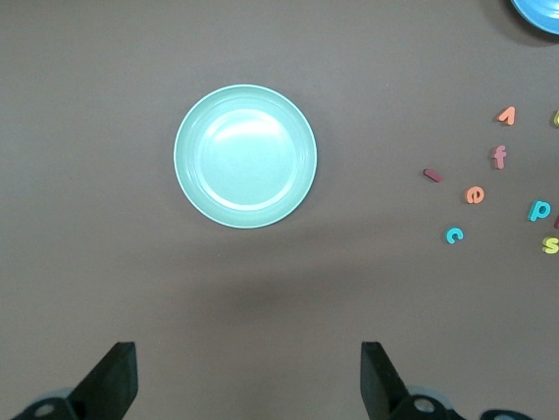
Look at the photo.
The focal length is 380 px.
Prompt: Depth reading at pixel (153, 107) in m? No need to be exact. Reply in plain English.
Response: Close to 0.53 meters.

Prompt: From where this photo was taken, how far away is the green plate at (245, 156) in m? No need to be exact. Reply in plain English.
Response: Approximately 0.54 meters.

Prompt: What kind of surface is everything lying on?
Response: Everything is lying on a plain, smooth grey surface.

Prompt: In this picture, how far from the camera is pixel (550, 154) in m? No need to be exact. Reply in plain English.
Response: Around 0.56 meters.

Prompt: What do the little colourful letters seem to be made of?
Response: They look like they are made of plastic or foam.

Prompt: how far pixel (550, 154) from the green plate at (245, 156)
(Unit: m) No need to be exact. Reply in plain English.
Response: ~0.45 meters

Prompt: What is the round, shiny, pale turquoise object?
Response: A plate

